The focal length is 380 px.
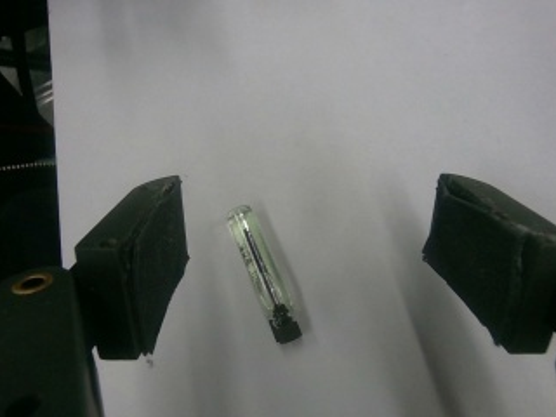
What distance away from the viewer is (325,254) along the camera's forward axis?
13.5 cm

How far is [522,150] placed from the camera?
0.412ft

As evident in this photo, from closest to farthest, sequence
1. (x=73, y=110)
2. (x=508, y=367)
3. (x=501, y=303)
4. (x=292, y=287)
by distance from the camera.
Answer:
1. (x=501, y=303)
2. (x=508, y=367)
3. (x=292, y=287)
4. (x=73, y=110)

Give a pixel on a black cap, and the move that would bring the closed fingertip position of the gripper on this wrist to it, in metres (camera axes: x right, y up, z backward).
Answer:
(285, 330), offset (-0.007, -0.034, -0.012)

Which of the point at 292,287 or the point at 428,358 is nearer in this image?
the point at 428,358

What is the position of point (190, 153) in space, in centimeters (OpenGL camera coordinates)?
(-3.9, 2.4, -16.9)

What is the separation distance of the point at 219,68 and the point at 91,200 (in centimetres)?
8.7

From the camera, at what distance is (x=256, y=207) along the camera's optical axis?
0.150 m

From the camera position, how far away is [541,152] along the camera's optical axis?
123 millimetres

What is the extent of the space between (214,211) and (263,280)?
1.56 inches

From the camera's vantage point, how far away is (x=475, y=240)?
0.257ft

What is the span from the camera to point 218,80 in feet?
0.580

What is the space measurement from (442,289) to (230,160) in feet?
0.313

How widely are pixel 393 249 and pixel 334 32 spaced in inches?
3.90

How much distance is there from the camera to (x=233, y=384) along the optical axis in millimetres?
131

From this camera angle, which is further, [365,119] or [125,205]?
[365,119]

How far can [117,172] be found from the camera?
179mm

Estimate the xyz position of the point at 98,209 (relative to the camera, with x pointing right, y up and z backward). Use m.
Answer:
(-0.083, 0.000, -0.175)
